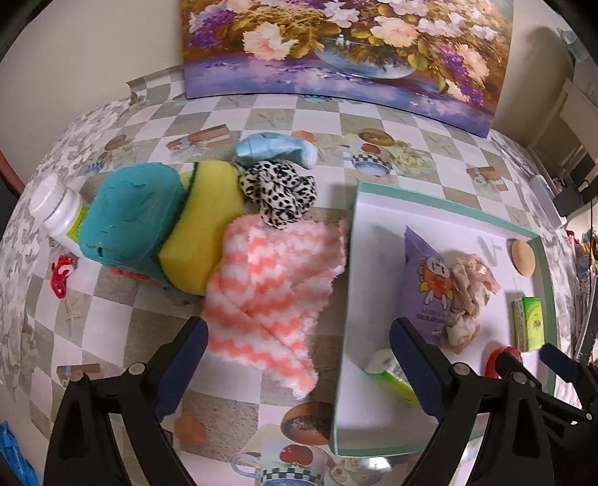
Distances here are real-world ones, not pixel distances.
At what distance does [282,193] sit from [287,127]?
174 mm

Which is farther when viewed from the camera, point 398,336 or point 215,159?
point 215,159

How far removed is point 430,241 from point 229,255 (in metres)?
0.195

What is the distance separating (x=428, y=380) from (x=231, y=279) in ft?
0.388

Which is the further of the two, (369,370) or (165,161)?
(165,161)

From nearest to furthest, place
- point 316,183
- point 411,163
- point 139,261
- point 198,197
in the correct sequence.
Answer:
1. point 139,261
2. point 198,197
3. point 316,183
4. point 411,163

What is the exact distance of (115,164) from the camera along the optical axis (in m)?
0.272

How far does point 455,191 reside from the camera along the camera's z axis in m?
0.260

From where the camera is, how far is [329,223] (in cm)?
22.7

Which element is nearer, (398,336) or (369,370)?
(398,336)

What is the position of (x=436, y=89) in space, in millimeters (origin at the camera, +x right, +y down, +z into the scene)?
(239, -270, 299)

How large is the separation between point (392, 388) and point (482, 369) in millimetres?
109

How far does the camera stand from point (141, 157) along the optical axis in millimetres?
274

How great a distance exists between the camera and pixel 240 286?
141mm

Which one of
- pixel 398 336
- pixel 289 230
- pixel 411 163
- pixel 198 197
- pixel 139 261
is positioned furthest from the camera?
pixel 411 163

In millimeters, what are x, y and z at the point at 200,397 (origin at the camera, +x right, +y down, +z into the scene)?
(-80, 123, 150)

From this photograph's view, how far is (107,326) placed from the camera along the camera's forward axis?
168 millimetres

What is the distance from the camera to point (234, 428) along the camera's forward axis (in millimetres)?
140

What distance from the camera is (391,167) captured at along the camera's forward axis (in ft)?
0.880

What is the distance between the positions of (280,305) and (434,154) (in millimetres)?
302

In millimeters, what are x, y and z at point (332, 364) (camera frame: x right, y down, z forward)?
(27, 95, 168)

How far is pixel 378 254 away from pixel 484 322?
0.141 m

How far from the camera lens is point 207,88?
0.333m
